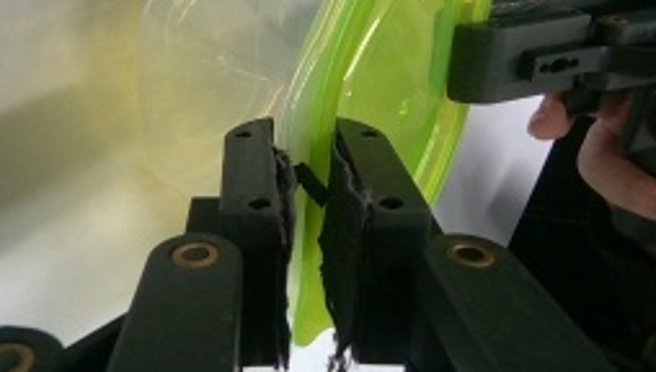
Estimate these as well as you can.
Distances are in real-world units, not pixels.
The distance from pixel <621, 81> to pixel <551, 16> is 2.9 centimeters.
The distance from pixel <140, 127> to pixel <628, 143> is 16.6 centimeters.
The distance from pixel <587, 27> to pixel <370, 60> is 6.3 centimeters.
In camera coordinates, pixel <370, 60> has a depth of 16.5 centimeters.
